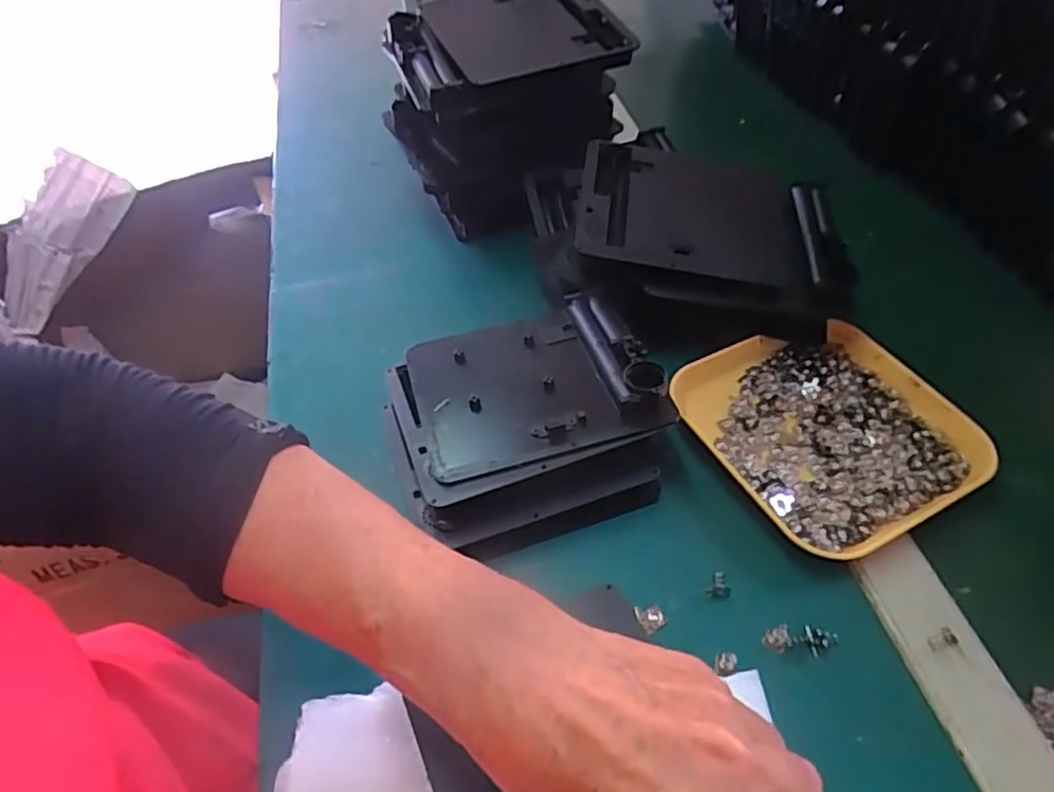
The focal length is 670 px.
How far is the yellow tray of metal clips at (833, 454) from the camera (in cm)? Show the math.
Edge pixels: (753, 336), (920, 524)
Real size ≈ 14.9 cm
Size in the image = √((920 − 753)² + (524 − 336)²) = 251 px
Depth = focal length × real size / size in the image = 670 × 14.9 / 251 = 39.8 cm
